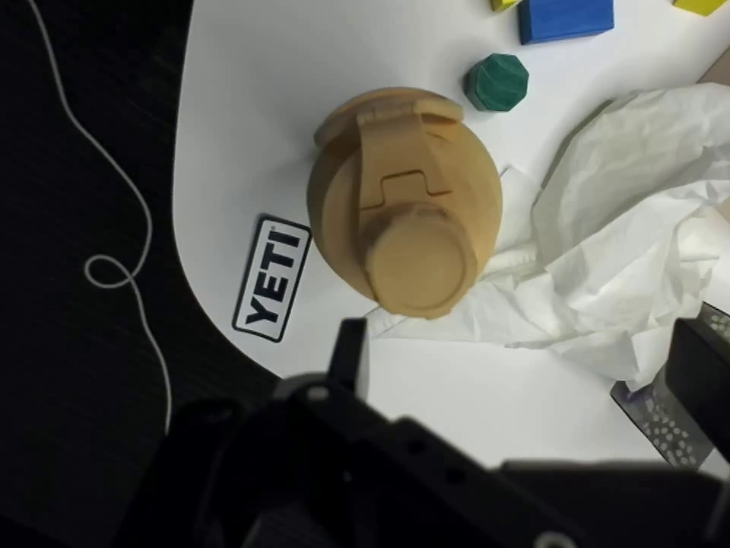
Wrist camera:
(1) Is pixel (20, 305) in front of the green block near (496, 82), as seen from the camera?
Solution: No
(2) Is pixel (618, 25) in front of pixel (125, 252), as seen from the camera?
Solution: Yes
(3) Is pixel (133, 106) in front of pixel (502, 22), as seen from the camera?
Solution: No
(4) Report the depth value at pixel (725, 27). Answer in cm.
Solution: 42.4 centimeters
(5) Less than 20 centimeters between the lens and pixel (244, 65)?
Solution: No
